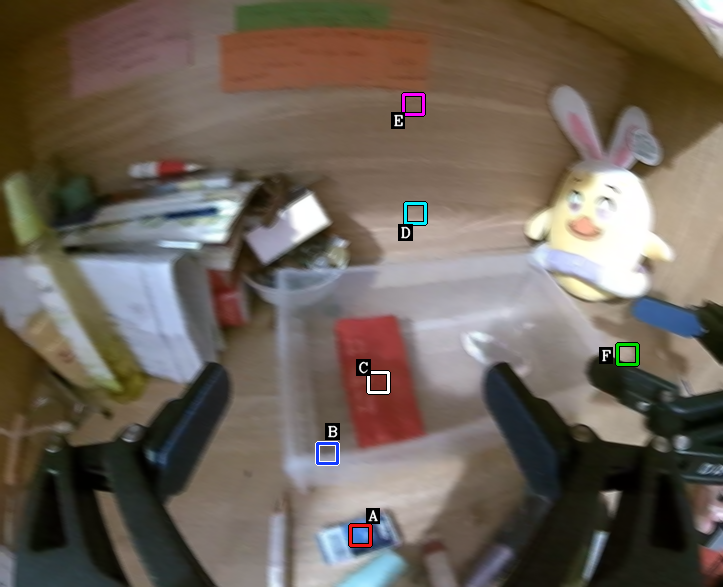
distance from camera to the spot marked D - 37.8 cm
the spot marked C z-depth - 25.4 cm
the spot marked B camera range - 22.4 cm
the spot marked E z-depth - 28.8 cm
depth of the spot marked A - 17.0 cm
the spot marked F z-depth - 29.1 cm
